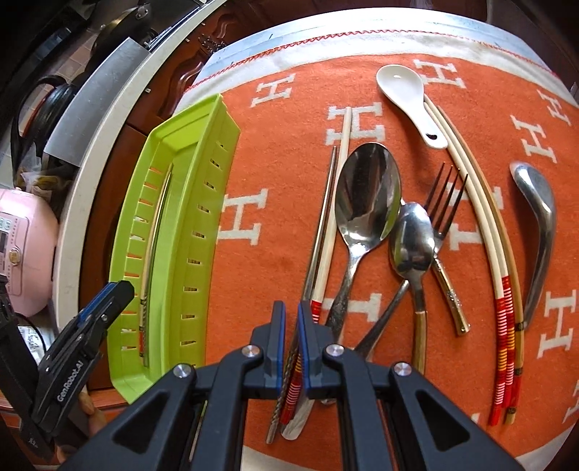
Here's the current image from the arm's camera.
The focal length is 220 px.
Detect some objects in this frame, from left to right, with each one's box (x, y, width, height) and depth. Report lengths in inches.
green plastic basket: [107, 95, 133, 308], 7.1 in
wooden chopstick: [280, 107, 72, 319], 4.6 in
large metal spoon: [326, 142, 75, 201], 4.6 in
metal fork: [354, 163, 116, 195], 4.4 in
white ceramic spoon: [376, 64, 72, 85], 5.0 in
large metal spoon: [389, 203, 46, 171], 4.2 in

